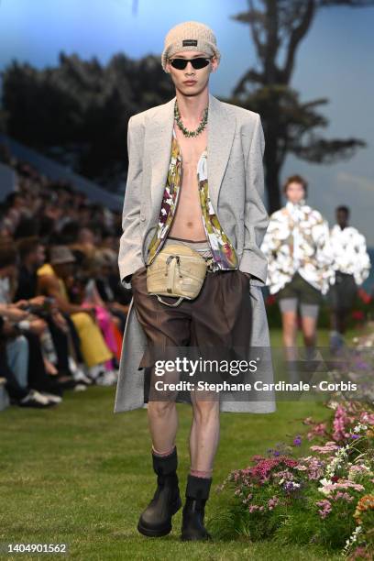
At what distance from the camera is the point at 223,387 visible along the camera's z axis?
25.2 feet

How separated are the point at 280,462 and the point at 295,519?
56cm

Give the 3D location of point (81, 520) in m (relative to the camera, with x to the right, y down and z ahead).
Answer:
(-0.49, 1.11, 8.33)

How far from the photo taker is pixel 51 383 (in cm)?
1586

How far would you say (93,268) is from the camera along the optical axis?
63.2ft

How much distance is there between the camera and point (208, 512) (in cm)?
860

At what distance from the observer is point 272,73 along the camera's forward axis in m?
47.3

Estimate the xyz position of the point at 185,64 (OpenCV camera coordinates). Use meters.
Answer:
(-0.01, -0.92, 7.60)

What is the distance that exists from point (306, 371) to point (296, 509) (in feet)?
2.79

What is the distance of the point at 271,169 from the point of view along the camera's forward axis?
48.0 meters

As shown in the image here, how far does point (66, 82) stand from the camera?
48.7 meters

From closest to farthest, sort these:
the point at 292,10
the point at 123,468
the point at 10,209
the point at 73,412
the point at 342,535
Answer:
the point at 342,535
the point at 123,468
the point at 73,412
the point at 10,209
the point at 292,10

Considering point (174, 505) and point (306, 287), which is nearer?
point (174, 505)

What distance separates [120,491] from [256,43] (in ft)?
124

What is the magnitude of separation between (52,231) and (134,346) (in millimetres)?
11426

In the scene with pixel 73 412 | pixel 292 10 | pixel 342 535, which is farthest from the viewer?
pixel 292 10

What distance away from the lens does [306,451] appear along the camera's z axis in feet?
32.8

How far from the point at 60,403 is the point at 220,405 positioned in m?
8.16

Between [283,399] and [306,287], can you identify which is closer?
[283,399]

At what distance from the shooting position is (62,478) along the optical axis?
10.2 meters

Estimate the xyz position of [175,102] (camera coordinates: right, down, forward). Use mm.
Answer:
(-50, -776, 7798)

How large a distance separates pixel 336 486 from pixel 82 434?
584 centimetres

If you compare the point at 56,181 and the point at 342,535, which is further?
the point at 56,181
